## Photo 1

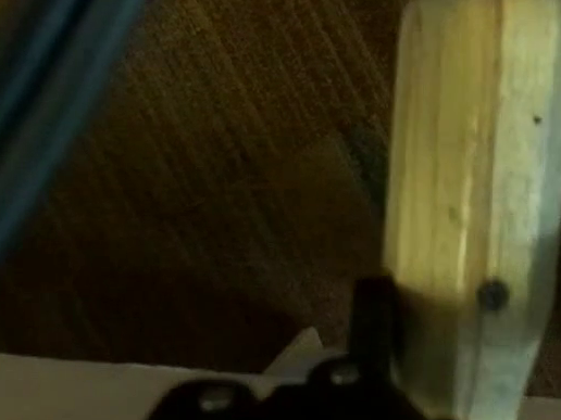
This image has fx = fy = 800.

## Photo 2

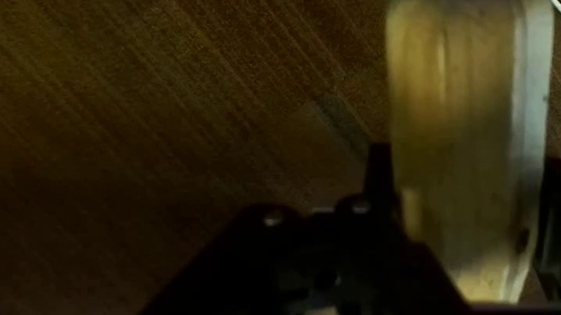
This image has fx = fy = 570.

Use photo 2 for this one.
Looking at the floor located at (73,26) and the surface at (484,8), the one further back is the floor located at (73,26).
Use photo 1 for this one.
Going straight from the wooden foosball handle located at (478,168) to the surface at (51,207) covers 998 mm.
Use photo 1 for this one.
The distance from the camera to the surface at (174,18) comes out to 1038 mm.
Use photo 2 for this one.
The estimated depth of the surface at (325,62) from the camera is 1018 mm.
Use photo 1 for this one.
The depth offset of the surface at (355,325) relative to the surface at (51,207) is -951 mm.
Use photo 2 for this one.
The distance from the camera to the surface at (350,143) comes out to 1087 mm.
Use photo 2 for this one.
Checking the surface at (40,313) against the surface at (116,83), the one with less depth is the surface at (116,83).
